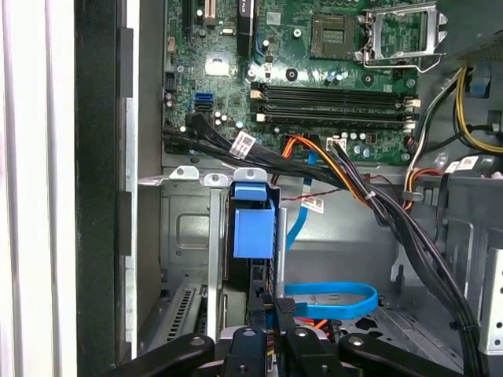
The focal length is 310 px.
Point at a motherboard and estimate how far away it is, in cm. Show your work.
Position in the image: (273, 70)
Endpoints: (164, 74), (417, 82)
Size in pixels = √((417 - 164)² + (82 - 74)²) = 253 px
Physical size ≈ 24.4 cm
Distance = focal length × physical size / size in pixels = 310 × 24.4 / 253 = 29.9 cm
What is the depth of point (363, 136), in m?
0.30
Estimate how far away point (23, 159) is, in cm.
31.2
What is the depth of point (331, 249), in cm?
33.5
